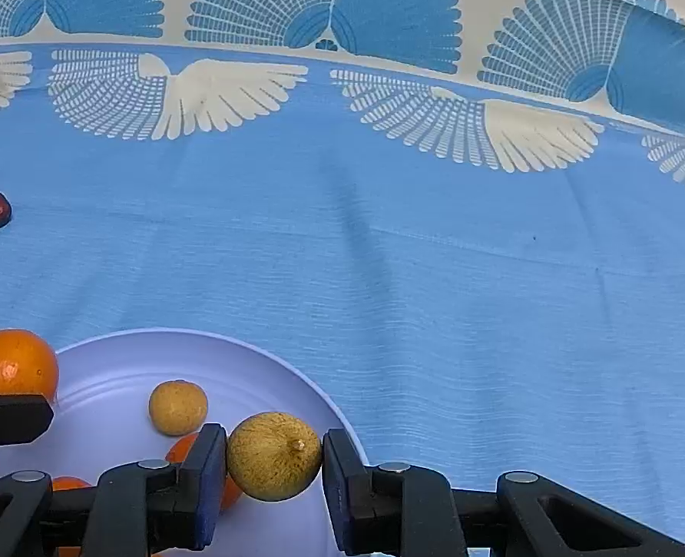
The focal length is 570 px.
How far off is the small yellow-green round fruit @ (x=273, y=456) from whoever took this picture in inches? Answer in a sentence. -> It's about 4.9 inches away.
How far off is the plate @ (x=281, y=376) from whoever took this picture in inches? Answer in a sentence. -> It's about 10.7 inches away.
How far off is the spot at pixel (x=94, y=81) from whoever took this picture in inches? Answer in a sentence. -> It's about 20.8 inches away.
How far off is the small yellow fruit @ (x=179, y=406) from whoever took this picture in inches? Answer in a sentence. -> It's about 10.1 inches away.
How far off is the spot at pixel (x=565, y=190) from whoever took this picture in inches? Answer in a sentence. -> It's about 17.8 inches away.
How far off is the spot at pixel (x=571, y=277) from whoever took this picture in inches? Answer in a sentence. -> It's about 14.7 inches away.
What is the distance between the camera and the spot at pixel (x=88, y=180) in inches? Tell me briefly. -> Depth: 16.5 inches.
